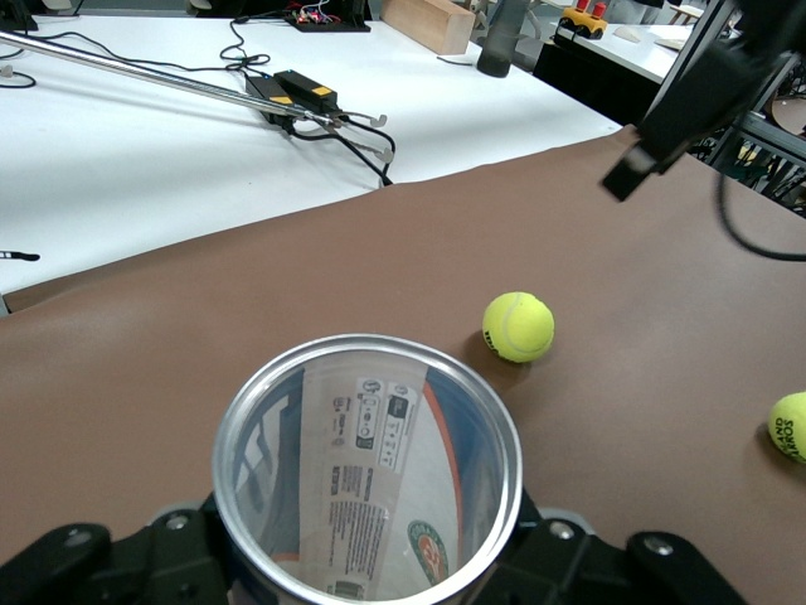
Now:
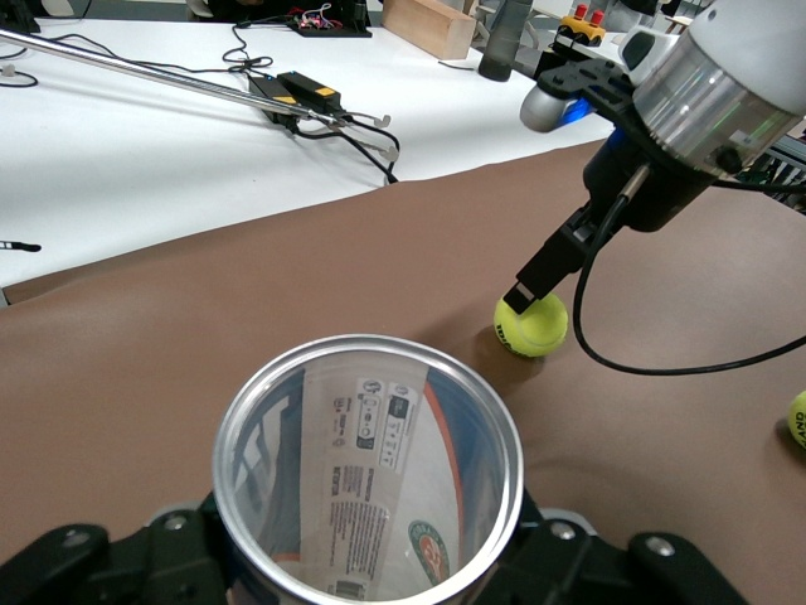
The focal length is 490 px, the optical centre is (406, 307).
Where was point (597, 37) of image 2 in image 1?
[599, 29]
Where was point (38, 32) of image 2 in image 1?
[35, 30]
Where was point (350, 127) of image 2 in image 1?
[346, 128]
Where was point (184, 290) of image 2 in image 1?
[180, 297]
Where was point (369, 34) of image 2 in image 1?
[368, 29]
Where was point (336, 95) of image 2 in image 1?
[333, 94]
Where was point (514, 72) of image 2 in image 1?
[513, 67]
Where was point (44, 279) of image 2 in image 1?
[42, 286]
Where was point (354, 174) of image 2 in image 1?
[349, 176]
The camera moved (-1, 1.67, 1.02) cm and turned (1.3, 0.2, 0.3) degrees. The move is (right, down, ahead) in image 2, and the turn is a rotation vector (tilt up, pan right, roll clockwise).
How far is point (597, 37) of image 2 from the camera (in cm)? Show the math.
Same point in image 1: (599, 29)
Lens distortion: small
With the camera's turn undone = (599, 29) rotated by (-1.3, -0.2, -0.3) degrees = (593, 43)
Disparity in y = 43 - 37 = 6 px, too small to triangulate
Depth ≈ 165.0 cm
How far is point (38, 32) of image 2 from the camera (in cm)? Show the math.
Same point in image 1: (35, 30)
Lens distortion: small
With the camera's turn undone = (35, 30) rotated by (-1.3, -0.2, -0.3) degrees = (36, 46)
Disparity in y = 46 - 32 = 14 px
Pixels from centre = 46 - 307 = -261 px
Depth = (focal length × move down - pixels from centre × move ahead) / disparity = (490 × 1.67 - (-261) × 1.02) / 14 = (818.3 - (-266.22)) / 14 = 1084.52 / 14 = 77.5 cm
